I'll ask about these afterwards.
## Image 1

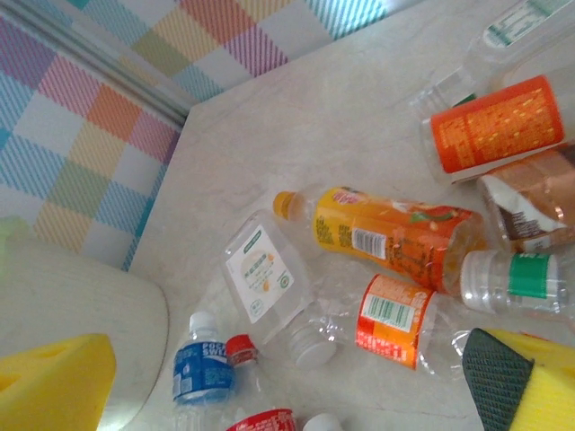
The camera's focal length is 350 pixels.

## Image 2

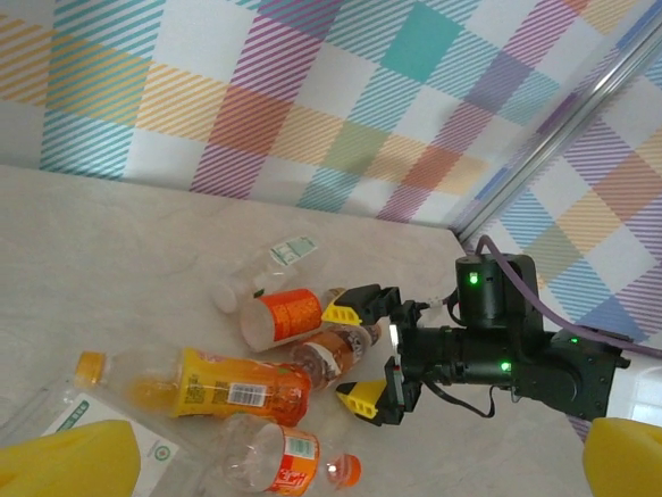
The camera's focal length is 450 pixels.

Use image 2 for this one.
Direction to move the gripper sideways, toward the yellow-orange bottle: left.
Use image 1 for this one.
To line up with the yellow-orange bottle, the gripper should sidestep right.
